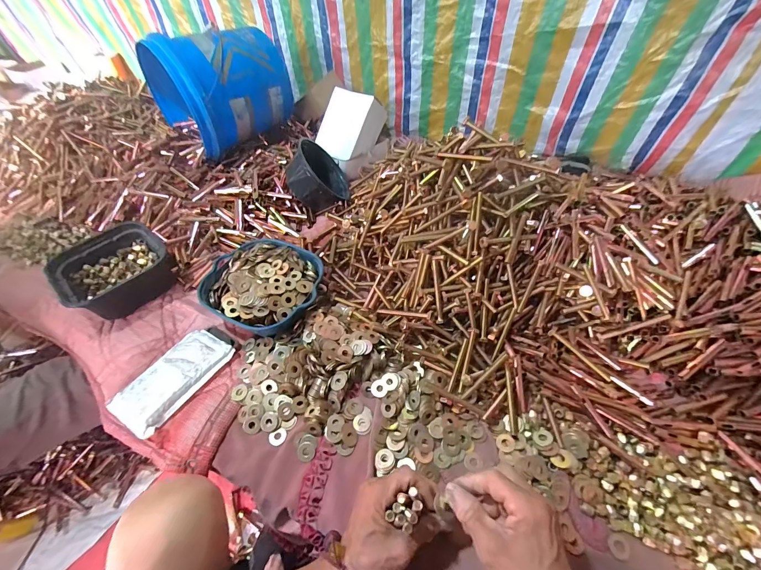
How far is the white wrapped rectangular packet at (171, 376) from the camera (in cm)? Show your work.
Opposite edges: (123, 425), (222, 331)
Actual size ≈ 21.0 cm
Size in the image = √((222 - 123)² + (425 - 331)²) = 137 px
Focal length ≈ 330 px
Depth = focal length × actual size / size in the image = 330 × 21.0 / 137 = 50.6 cm
